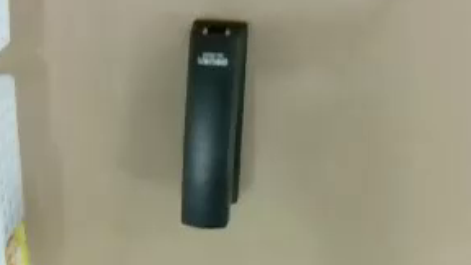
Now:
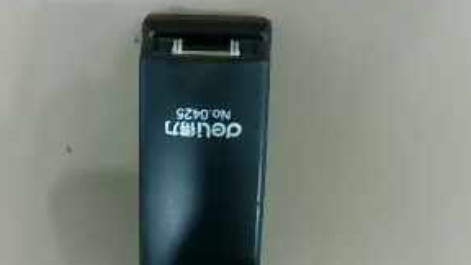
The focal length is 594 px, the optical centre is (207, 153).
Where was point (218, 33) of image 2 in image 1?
[222, 26]
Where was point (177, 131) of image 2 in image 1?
[202, 62]
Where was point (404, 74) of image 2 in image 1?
[313, 49]
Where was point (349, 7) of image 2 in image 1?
[284, 17]
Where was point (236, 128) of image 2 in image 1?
[225, 61]
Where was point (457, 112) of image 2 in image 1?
[342, 68]
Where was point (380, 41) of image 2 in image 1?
[300, 33]
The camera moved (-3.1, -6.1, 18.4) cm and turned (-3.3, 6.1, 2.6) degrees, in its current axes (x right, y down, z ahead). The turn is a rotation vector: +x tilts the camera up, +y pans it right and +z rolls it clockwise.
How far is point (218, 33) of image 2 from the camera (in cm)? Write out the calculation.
In image 1: (222, 26)
Lens distortion: small
Without the rotation = (222, 26) rotated by (3.3, -6.1, -2.6) degrees = (152, -10)
Disparity in x = 152 − 218 = -66 px
Pixels from centre = 152 − 207 = -55 px
Depth = (focal length × move right − pixels from centre × move ahead) ÷ disparity = (594 × (-3.1) − (-55) × 18.4) ÷ (-66) = (-1841.4 − (-1012)) ÷ (-66) = -829.4 ÷ (-66) = 12.6 cm
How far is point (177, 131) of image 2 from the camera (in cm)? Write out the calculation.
In image 1: (202, 62)
Lens distortion: small
Without the rotation = (202, 62) rotated by (3.3, -6.1, -2.6) degrees = (133, 28)
Disparity in y = 28 − 131 = -103 px
Pixels from centre = 28 − 153 = -125 px
Depth = (focal length × move down − pixels from centre × move ahead) ÷ disparity = (594 × (-6.1) − (-125) × 18.4) ÷ (-103) = (-3623.4 − (-2300)) ÷ (-103) = -1323.4 ÷ (-103) = 12.8 cm
